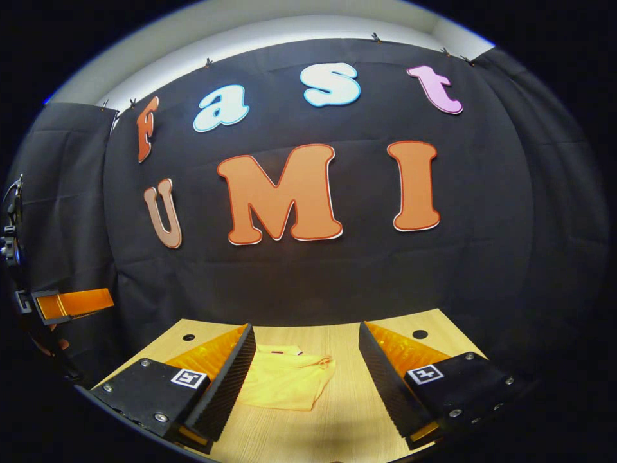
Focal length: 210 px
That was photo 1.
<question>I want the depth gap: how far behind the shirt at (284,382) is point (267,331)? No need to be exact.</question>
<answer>30 centimeters</answer>
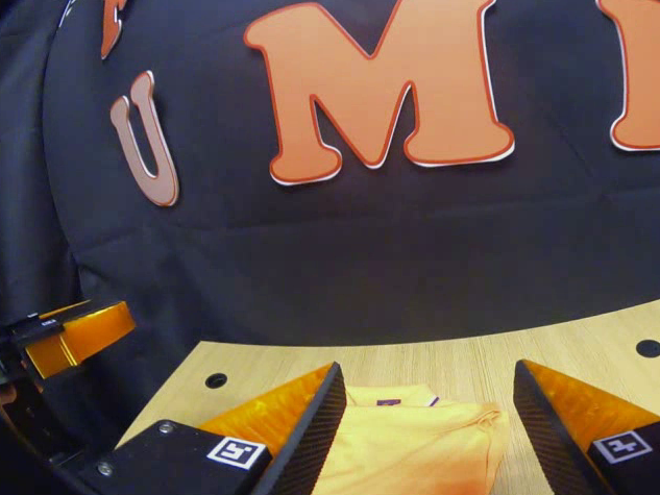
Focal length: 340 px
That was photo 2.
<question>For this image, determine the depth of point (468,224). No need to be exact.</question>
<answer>47 centimeters</answer>
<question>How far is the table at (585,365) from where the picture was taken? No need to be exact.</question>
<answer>39 centimeters</answer>
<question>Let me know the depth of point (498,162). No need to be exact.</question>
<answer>40 centimeters</answer>
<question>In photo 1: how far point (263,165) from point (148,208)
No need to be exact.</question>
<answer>56 centimeters</answer>
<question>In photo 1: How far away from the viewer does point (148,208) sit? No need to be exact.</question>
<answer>67 centimeters</answer>
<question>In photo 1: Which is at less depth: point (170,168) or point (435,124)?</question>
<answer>point (435,124)</answer>
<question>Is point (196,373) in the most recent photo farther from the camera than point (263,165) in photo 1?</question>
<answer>yes</answer>
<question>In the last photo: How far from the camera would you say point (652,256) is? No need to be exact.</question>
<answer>39 centimeters</answer>
